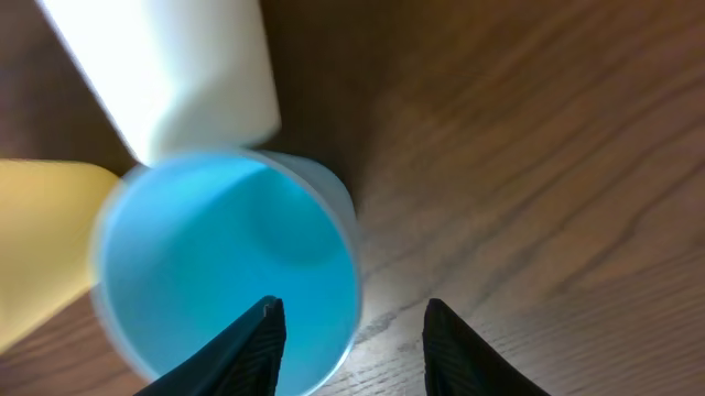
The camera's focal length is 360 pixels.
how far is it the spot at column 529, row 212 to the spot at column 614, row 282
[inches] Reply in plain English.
The estimated distance from the spot at column 614, row 282 to the spot at column 529, row 212 is 2.1 inches.
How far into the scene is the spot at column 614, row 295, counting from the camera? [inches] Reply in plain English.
The distance between the lens and the spot at column 614, row 295 is 6.6 inches.
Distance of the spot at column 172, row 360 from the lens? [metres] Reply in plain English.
Relative to the camera, the spot at column 172, row 360 sits at a depth of 0.109 metres.
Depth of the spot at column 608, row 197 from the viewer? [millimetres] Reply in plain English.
From where the picture was taken, the spot at column 608, row 197 is about 159 millimetres away.
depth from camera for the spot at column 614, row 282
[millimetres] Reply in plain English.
The range from the camera to the spot at column 614, row 282 is 166 millimetres.
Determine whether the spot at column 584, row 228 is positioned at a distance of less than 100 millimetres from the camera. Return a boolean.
False
